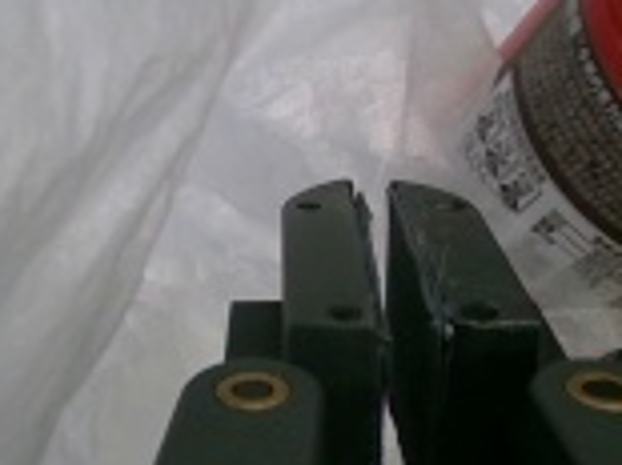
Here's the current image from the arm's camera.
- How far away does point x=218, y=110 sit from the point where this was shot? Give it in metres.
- 0.193 metres.
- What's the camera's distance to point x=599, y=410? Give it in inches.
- 2.8 inches.
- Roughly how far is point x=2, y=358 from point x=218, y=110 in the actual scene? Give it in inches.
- 2.8 inches.
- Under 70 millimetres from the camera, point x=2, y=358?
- No.
